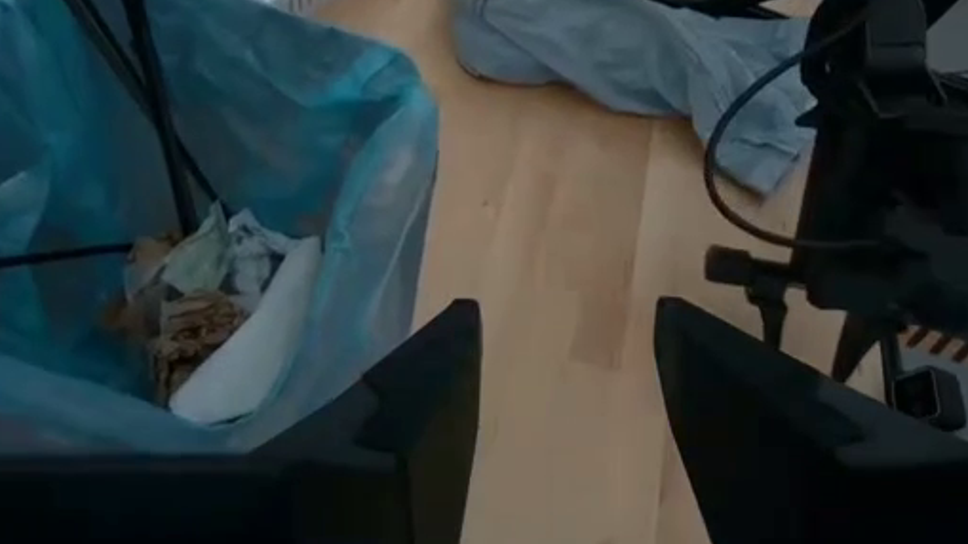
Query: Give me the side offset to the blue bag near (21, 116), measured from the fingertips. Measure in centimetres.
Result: left by 23.3 cm
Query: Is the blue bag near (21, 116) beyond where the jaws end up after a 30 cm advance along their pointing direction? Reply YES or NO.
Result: NO
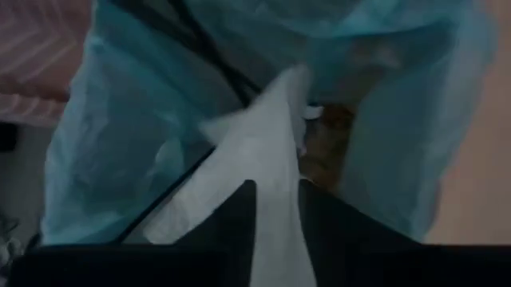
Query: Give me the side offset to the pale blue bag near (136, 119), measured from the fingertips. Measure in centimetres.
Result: left by 8.9 cm
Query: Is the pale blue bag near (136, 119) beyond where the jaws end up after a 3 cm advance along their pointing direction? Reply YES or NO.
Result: YES
